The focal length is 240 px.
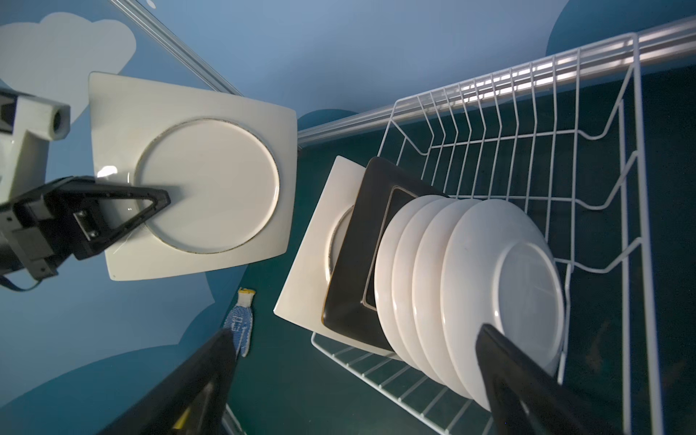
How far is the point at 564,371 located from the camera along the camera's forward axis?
0.894ft

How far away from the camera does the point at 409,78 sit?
0.531 m

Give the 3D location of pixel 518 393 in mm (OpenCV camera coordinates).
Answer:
(49, 54, 71)

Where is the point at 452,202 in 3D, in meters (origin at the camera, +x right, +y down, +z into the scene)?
(0.126, 0.004, 0.299)

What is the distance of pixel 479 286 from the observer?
0.713 feet

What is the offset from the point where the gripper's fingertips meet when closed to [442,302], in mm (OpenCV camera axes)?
(83, 36, 122)

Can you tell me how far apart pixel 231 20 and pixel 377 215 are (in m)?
0.575

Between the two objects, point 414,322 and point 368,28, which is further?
point 368,28

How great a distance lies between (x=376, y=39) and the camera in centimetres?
48.3

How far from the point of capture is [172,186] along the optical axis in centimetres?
27.6

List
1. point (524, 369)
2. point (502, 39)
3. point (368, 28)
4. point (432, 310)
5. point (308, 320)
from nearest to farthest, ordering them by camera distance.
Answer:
point (524, 369) → point (432, 310) → point (308, 320) → point (502, 39) → point (368, 28)

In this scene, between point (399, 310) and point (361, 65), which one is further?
point (361, 65)

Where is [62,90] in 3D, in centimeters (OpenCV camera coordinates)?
(-64.4, -22.5, 54.1)

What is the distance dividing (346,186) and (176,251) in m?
0.221

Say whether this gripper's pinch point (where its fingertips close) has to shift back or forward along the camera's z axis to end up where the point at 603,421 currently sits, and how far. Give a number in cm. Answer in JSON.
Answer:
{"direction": "back", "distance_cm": 3.9}

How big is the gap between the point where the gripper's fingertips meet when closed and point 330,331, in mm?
227

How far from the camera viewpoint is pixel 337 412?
1.337 ft

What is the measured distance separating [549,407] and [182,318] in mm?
900

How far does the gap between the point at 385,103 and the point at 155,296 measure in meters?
0.790

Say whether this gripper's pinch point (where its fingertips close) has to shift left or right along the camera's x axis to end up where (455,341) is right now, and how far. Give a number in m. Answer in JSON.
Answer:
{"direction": "right", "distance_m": 0.092}

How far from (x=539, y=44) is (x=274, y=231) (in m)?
0.498

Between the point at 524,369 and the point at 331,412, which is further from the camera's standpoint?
the point at 331,412

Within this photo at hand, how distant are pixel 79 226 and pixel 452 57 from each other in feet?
1.885

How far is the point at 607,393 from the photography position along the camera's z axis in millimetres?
250

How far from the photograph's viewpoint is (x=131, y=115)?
25.2cm

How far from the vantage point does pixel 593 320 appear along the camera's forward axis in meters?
0.278

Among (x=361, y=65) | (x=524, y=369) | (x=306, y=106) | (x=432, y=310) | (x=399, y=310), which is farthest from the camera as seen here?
(x=306, y=106)
